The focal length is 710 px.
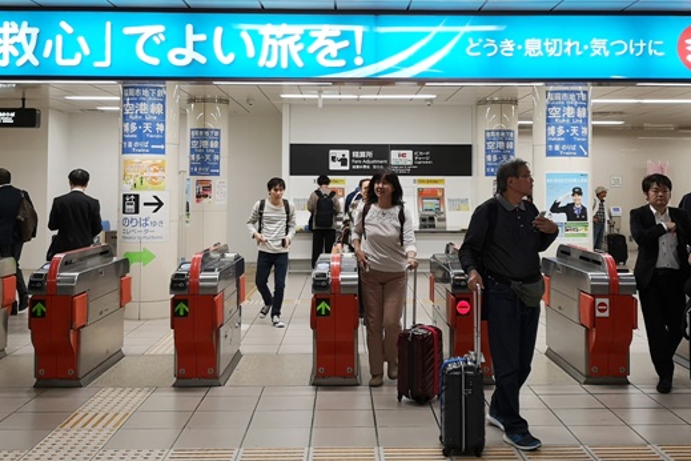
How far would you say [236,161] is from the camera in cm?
1463

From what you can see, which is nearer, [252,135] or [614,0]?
[614,0]

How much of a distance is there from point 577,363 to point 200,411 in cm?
300

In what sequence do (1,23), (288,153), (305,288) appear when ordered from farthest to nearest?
1. (288,153)
2. (305,288)
3. (1,23)

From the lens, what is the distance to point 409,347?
194 inches

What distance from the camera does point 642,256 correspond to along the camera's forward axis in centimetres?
526

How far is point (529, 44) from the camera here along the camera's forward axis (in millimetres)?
4989

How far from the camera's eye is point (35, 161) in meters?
12.7

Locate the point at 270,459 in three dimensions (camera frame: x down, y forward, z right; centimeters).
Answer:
(126, 401, -41)

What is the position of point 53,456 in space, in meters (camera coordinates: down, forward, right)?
(1.26, 4.10, -1.63)

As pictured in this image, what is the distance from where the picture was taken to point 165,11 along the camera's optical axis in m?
5.04

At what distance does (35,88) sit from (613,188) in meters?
12.2

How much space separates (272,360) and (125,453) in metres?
2.35

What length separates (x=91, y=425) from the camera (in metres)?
4.65

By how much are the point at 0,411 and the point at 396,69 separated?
142 inches

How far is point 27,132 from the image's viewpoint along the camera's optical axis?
12.7m

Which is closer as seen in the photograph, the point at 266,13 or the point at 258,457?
the point at 258,457

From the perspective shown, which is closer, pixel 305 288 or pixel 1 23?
pixel 1 23

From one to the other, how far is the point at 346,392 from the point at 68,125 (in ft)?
34.3

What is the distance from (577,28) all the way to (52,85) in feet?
27.0

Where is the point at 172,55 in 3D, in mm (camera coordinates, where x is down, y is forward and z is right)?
(-1242, 4991, -1223)

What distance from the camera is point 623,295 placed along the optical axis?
17.5 feet

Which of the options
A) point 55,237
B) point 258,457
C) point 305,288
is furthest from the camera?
point 305,288
